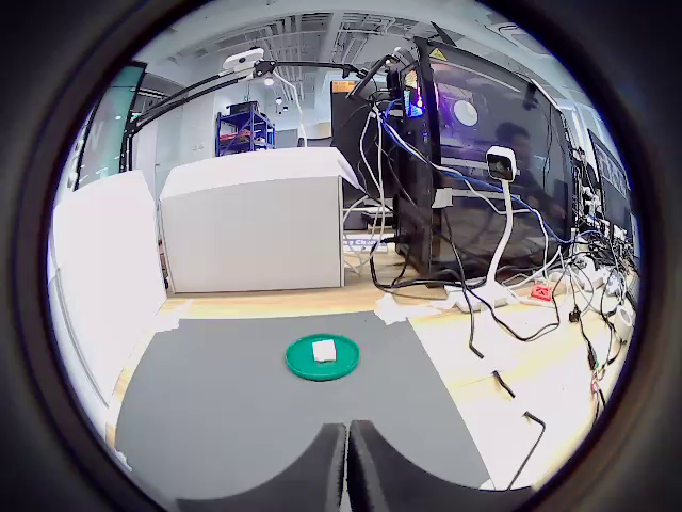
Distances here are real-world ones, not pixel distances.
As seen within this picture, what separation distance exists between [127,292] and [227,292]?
22.5cm

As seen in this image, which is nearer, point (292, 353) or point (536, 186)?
point (292, 353)

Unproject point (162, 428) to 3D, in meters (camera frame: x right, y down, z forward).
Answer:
(-0.189, 0.171, 0.187)

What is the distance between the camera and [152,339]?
349 millimetres

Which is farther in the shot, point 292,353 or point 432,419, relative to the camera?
point 292,353

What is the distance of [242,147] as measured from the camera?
411.8 cm

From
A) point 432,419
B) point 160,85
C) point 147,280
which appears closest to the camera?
point 432,419

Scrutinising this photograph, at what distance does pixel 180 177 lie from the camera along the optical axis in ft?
1.506

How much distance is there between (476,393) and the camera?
0.254 m

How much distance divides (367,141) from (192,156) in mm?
4313

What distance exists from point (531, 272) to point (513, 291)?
12.6 cm

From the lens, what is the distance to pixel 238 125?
3.991m

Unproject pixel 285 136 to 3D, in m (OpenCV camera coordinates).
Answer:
(-1.062, -2.314, 4.890)

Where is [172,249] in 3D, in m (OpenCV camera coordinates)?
(-0.319, -0.029, 0.469)

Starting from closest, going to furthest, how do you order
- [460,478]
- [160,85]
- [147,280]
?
[460,478], [147,280], [160,85]

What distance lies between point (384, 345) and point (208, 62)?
5169mm

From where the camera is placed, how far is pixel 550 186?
1.569 ft

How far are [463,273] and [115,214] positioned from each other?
58.5 cm

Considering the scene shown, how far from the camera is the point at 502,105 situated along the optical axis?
405 millimetres

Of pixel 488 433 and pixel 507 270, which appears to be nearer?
pixel 488 433

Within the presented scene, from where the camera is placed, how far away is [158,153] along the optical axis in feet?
10.366

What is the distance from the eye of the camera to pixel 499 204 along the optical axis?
472 millimetres

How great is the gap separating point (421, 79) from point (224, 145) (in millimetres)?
4444
